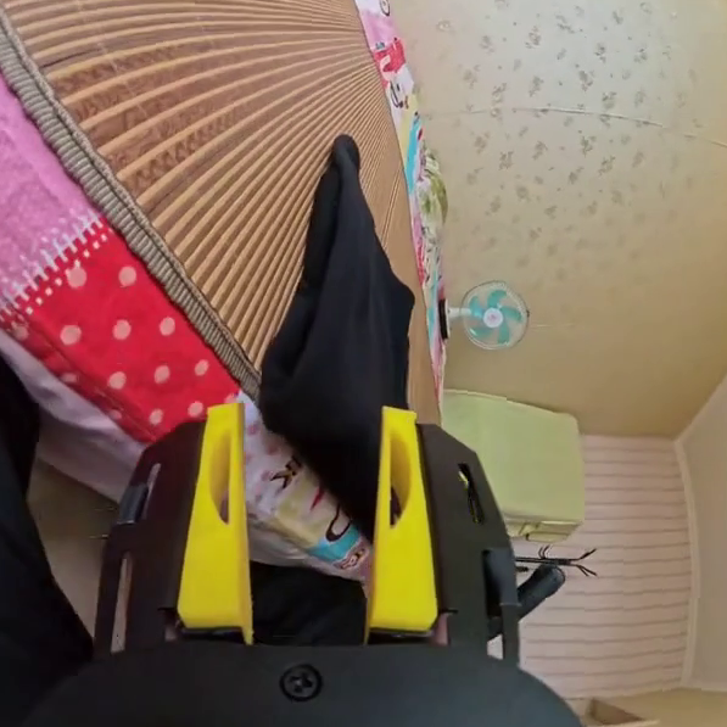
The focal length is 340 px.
**Question:** How far is the point at (256, 314) to the point at (505, 300) (centimetres)? No need to be exact.
**Answer:** Approximately 189 cm.

**Question:** How far is the point at (313, 269) to the point at (490, 216) (centimetres)? No need to be exact.
**Answer:** Approximately 179 cm.

**Question:** How far is the point at (34, 280) to the point at (498, 454) (centimetres)? No need to be exact.
**Answer:** Approximately 274 cm.

